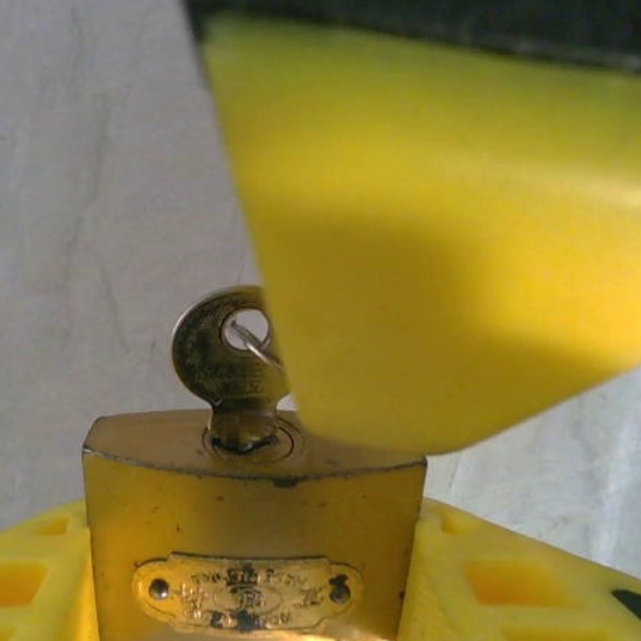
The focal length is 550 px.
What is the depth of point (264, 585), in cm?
6.5
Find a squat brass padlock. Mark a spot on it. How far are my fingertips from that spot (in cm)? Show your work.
Where the fingertips would meet: pixel (251, 534), depth ≈ 9.3 cm
Squat brass padlock: pixel (250, 537), depth ≈ 7.1 cm
Ahead = object depth − fingertip depth = 7.1 − 9.3 = -2.2 cm
Right of the fingertips ≈ 0.0 cm
Down from the fingertips ≈ -0.8 cm
Straight-line distance = √(ahead² + right² + down²) = √((-2.2)² + 0.0² + (-0.8)²) = 2.3 cm
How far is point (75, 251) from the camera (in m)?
0.37
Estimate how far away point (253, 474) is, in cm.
6.9
